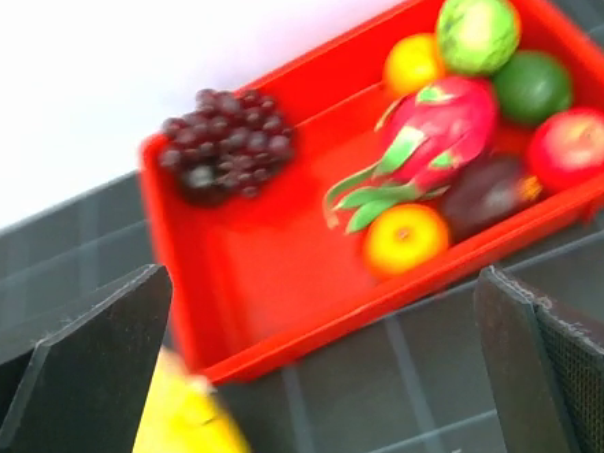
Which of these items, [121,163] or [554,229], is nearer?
[554,229]

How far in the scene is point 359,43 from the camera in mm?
562

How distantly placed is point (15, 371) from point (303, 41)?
590mm

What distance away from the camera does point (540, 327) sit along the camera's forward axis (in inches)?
4.16

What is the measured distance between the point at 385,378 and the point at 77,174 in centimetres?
48.1

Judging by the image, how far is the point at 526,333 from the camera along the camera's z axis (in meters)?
0.113

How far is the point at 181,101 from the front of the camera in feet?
2.137

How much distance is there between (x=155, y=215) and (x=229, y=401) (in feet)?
0.635

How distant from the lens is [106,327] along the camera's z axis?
0.110 metres

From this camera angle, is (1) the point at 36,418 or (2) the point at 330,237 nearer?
(1) the point at 36,418

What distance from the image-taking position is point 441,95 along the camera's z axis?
0.458 meters

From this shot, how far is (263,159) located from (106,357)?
45.5 centimetres

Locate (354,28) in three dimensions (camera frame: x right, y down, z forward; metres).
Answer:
(0.056, -0.211, 0.564)

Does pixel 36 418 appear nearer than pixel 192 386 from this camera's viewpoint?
Yes

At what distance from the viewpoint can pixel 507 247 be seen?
0.453 meters

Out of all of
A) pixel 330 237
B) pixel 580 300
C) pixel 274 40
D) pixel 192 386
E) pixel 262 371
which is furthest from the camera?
pixel 274 40

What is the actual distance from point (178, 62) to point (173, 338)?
0.303 m

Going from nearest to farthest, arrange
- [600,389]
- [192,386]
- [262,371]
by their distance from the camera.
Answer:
[600,389]
[192,386]
[262,371]

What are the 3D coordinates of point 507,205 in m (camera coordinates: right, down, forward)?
(0.167, -0.017, 0.426)

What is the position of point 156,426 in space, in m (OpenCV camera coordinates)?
(-0.101, 0.139, 0.378)

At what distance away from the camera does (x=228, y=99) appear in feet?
1.733

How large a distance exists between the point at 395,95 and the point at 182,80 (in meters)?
0.250

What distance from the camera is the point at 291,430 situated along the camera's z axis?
0.473m
